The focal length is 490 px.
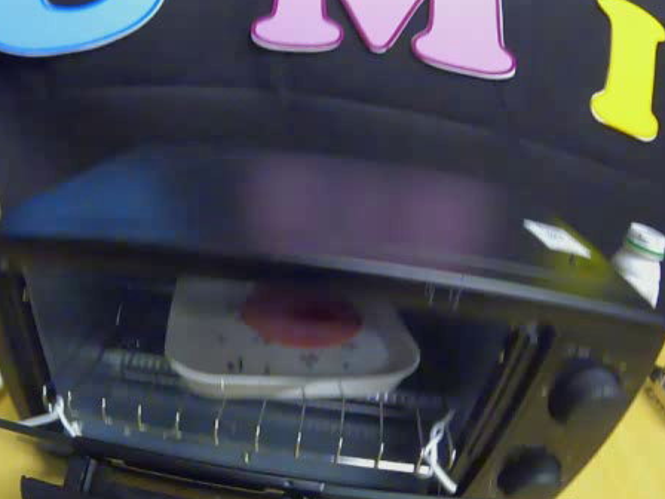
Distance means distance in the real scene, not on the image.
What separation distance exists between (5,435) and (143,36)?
1.886ft

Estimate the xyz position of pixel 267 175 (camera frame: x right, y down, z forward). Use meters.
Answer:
(-0.040, -0.056, 0.316)

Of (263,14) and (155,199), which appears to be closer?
(155,199)

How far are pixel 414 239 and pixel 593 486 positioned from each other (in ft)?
0.929

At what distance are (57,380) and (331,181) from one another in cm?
22.7

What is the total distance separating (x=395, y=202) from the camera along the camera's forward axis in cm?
28.9

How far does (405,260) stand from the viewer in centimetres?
20.3

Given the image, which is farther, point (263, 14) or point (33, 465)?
point (263, 14)

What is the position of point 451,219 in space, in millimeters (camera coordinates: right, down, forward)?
(69, -22, 276)

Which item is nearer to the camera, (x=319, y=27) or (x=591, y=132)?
(x=319, y=27)

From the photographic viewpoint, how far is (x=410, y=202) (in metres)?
0.295

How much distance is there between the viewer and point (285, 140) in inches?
25.69

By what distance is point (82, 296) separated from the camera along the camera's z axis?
275 mm

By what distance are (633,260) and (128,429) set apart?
0.443m

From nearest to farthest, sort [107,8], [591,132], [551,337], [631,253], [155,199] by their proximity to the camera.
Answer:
[551,337] → [155,199] → [631,253] → [107,8] → [591,132]

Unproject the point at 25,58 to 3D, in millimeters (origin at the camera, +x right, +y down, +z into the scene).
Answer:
(-393, -339, 537)

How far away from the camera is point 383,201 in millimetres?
290

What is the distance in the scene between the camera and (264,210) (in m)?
0.245

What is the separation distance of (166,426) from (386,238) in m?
0.184

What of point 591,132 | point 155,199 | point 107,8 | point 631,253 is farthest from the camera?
point 591,132

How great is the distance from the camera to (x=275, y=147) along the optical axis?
65.4 centimetres

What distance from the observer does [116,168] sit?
0.308m

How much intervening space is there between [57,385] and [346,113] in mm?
543
